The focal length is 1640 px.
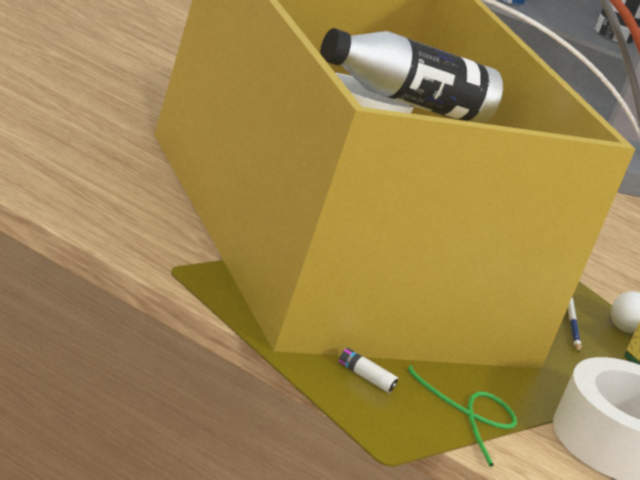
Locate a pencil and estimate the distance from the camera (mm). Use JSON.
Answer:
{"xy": [574, 326], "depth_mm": 1519}

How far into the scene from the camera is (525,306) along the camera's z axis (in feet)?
4.581

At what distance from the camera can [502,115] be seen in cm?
152.0

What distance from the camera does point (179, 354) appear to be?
2703 millimetres

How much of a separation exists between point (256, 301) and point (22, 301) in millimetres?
1404

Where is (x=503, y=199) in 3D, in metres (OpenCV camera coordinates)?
(0.149, -0.033, 1.327)

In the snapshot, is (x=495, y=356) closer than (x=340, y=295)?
No

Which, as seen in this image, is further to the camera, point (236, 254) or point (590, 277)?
point (590, 277)

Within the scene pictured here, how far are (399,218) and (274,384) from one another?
17.1 centimetres

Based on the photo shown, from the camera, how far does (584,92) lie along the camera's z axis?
10.444 feet

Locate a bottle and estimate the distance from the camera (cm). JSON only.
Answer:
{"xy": [416, 74], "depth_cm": 142.0}

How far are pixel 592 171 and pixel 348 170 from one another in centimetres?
21.9

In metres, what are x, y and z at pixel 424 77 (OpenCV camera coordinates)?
(0.091, -0.141, 1.424)

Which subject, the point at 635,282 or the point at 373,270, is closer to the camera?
the point at 373,270

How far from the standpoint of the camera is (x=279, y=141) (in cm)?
135.4

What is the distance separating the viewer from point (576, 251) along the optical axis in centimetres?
138.4

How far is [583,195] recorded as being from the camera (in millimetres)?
1354

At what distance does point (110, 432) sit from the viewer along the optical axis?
2450 millimetres

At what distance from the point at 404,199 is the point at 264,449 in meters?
1.300
